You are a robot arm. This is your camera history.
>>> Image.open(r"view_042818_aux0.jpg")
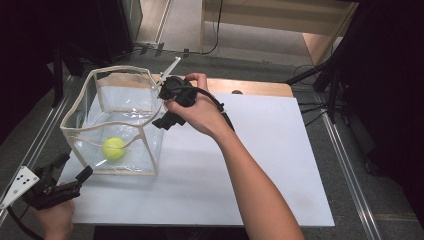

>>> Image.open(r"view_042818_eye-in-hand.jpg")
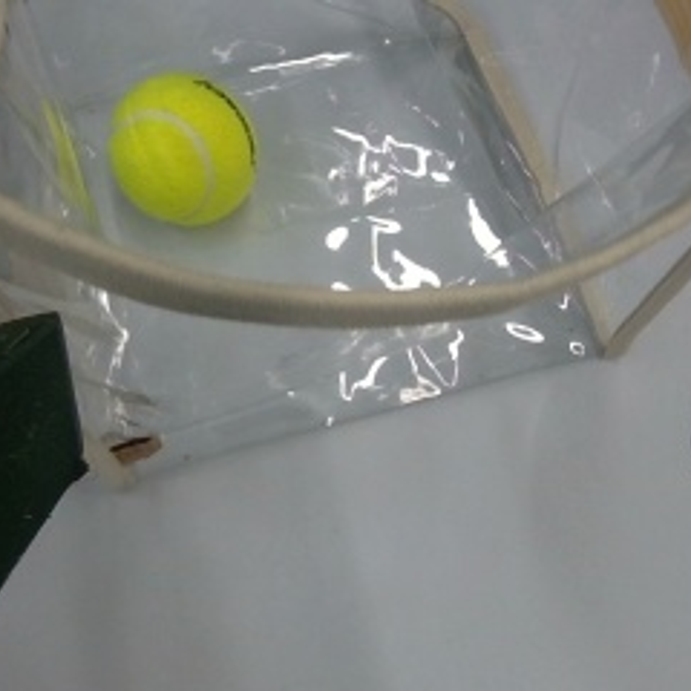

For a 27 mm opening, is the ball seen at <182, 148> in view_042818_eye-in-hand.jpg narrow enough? no
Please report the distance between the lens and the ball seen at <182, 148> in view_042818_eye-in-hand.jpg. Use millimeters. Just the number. 264
